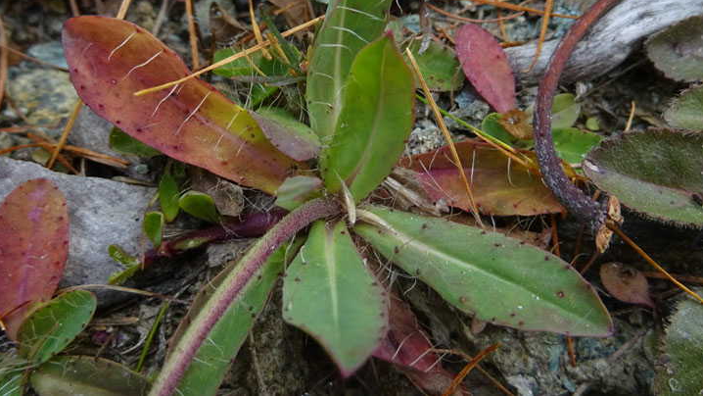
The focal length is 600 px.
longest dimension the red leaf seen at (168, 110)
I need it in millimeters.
37 millimeters.
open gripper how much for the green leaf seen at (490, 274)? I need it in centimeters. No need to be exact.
1 centimeter.
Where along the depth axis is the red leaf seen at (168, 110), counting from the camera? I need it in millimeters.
85 millimeters.
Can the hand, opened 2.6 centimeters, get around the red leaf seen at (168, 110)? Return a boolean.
True
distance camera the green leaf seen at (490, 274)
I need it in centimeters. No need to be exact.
8 centimeters.
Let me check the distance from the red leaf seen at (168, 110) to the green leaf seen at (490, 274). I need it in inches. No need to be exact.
2 inches.
